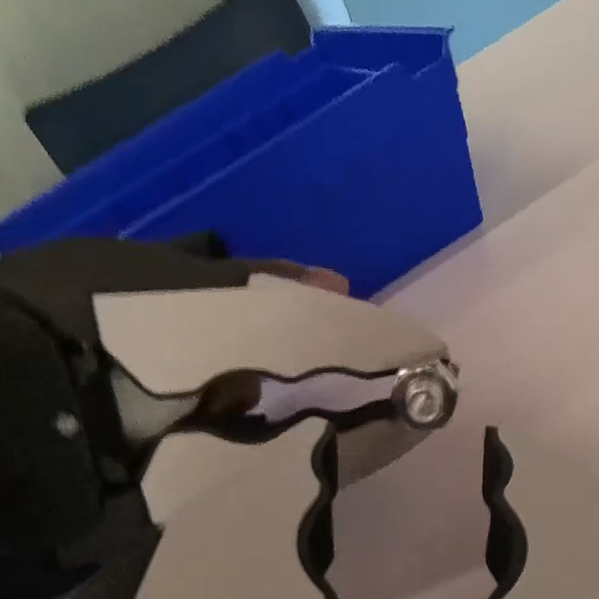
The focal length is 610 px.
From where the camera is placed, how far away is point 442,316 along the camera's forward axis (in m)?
0.32

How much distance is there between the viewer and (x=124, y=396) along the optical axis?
0.19 m

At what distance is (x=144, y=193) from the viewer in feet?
1.69

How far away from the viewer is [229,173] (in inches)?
12.70

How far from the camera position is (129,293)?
17.3cm

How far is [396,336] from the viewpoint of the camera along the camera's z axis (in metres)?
0.16

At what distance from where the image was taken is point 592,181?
35.7cm

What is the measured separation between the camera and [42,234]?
0.51 meters
